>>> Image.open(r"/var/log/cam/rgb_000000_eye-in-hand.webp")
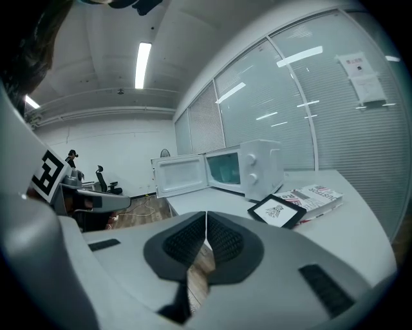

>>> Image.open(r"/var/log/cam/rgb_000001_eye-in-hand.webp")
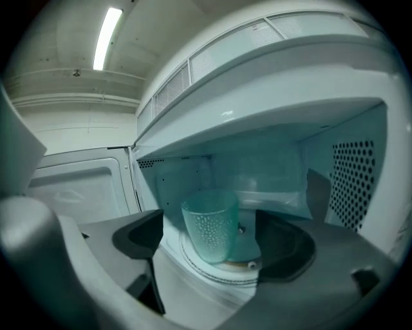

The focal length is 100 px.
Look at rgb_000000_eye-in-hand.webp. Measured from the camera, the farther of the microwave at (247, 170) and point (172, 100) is point (172, 100).
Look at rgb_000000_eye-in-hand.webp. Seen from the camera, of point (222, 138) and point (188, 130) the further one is point (188, 130).
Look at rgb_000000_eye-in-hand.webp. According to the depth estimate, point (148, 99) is two hundred sixty-four centimetres from the camera.
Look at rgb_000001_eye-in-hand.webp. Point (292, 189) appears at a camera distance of twenty-two centimetres.
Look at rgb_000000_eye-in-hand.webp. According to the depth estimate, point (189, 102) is two hundred seven centimetres from the camera.
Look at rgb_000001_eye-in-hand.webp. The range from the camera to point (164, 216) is twenty centimetres.
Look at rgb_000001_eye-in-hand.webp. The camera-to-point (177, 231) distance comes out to twenty centimetres.
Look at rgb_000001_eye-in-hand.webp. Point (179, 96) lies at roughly six centimetres from the camera.
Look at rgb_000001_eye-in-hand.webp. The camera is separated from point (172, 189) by twenty-three centimetres.
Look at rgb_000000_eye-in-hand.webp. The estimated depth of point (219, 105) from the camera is one hundred thirty-nine centimetres.
